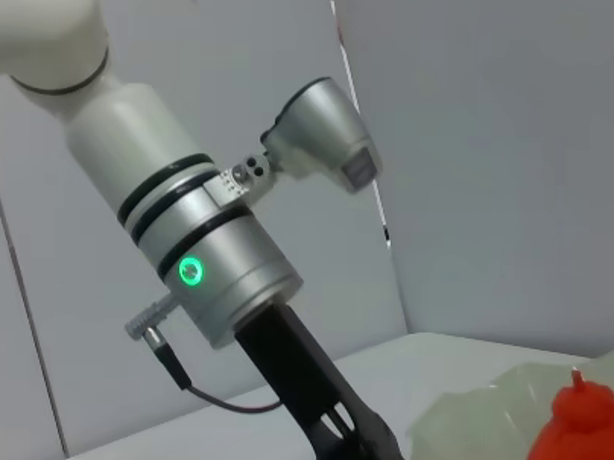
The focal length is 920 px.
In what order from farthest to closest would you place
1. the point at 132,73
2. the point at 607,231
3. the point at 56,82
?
1. the point at 132,73
2. the point at 607,231
3. the point at 56,82

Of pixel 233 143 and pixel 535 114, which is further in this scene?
pixel 233 143

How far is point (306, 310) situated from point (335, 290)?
42 millimetres

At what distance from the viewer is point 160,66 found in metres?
0.953

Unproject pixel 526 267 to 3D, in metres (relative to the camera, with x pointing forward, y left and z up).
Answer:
(0.883, -0.210, -0.036)

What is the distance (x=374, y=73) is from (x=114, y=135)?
1.927 feet

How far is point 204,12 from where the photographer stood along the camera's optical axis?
0.974 m

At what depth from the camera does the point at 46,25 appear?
0.446m

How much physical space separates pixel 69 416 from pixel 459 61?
516mm

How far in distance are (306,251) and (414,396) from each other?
0.839ft

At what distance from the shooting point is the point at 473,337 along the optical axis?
97.3cm

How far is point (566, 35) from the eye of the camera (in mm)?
776

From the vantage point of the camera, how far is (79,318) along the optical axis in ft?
3.005

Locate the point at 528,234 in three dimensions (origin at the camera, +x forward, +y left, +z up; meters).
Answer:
(0.871, -0.209, -0.004)

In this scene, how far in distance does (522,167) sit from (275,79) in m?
0.300

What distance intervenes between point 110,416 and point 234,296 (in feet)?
1.759

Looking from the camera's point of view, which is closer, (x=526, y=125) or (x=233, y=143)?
(x=526, y=125)

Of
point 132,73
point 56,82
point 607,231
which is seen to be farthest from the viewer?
point 132,73

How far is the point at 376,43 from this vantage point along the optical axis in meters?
0.998

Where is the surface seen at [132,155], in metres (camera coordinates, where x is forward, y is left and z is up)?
(0.462, 0.087, 0.037)

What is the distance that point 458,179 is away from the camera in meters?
0.938

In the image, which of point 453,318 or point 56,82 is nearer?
point 56,82

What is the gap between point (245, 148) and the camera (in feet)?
3.258
